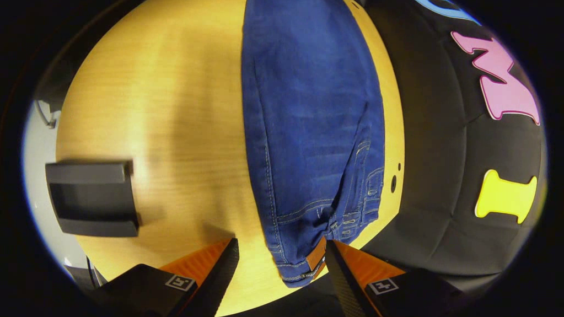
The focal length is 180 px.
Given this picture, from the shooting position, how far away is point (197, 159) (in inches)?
4.84

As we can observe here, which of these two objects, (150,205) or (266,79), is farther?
(266,79)

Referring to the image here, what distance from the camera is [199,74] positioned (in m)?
0.12

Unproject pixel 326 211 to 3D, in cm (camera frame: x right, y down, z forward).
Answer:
(5.4, 7.4, 20.2)

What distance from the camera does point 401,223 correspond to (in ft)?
1.67

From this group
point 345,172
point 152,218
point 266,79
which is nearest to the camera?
point 152,218

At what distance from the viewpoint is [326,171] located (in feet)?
0.67

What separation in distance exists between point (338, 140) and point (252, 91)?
12.7cm

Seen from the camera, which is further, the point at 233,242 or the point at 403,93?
the point at 403,93

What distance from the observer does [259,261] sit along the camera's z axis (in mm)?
158

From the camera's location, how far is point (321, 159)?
0.20m

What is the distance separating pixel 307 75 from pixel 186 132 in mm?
147

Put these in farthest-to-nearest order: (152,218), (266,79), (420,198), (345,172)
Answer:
(420,198) → (345,172) → (266,79) → (152,218)

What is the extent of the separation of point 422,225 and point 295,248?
0.57 m

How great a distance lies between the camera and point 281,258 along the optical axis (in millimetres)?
165

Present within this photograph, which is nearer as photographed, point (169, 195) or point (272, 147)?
point (169, 195)

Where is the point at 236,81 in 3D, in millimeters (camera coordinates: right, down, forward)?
(-40, -77, 139)

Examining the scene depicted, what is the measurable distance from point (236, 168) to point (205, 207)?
0.04 m

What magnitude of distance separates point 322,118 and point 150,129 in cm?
17.4

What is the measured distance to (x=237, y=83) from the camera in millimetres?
140

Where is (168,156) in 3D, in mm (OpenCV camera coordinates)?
(-82, -2, 109)

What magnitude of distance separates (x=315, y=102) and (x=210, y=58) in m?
0.12

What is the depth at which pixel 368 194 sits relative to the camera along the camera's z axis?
11.57 inches
